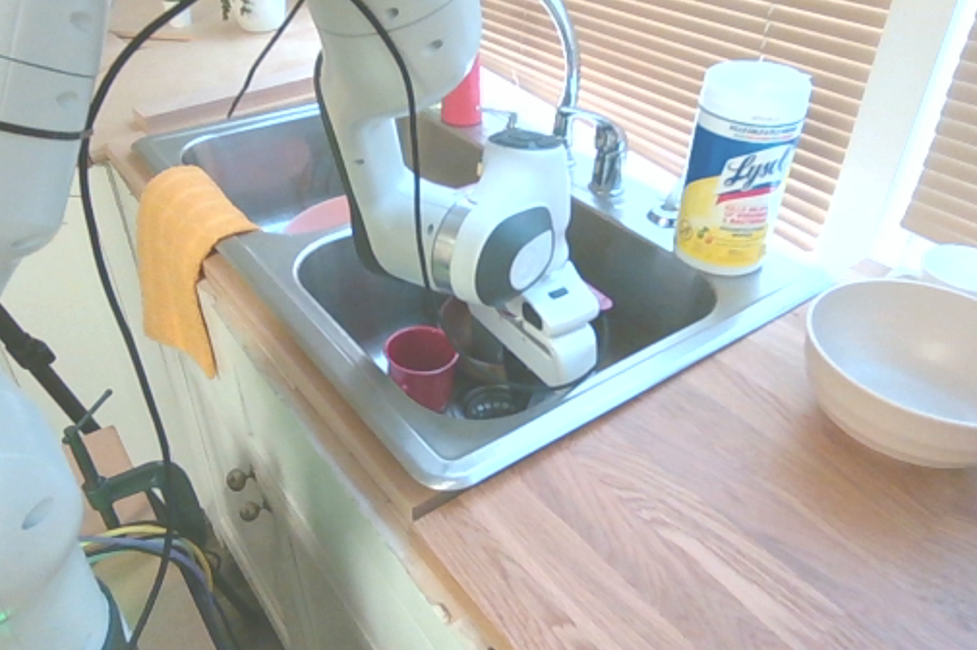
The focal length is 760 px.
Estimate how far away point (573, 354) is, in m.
0.749
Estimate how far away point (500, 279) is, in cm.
65.0
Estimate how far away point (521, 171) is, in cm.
67.6
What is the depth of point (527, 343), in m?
0.810
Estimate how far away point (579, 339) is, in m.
0.750
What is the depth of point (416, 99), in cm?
51.0
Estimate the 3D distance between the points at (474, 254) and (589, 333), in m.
0.175
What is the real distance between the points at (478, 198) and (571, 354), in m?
0.188
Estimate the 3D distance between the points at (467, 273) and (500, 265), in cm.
2.9
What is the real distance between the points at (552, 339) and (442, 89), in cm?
31.0
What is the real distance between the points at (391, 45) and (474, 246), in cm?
21.0
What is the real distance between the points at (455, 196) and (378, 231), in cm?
7.7
